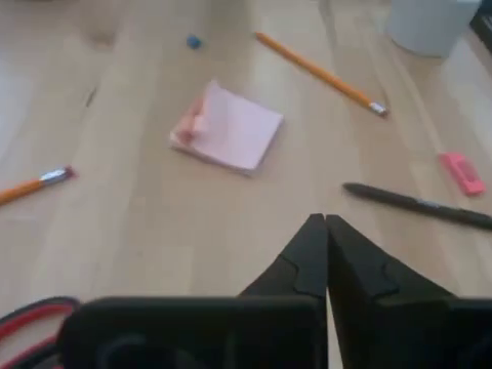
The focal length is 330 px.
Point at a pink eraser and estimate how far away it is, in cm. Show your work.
Location: (458, 165)
Edges: (450, 153), (478, 193)
Size in the image = √((478 − 450)² + (193 − 153)²) = 49 px
True size ≈ 4.6 cm
Depth = focal length × true size ÷ size in the image = 330 × 4.6 ÷ 49 = 31.0 cm
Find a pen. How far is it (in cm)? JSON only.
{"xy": [476, 219], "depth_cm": 27.5}
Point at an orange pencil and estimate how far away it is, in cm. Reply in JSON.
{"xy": [317, 71], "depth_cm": 36.5}
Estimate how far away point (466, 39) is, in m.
0.479
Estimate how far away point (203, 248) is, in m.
0.228
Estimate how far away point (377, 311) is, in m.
0.061
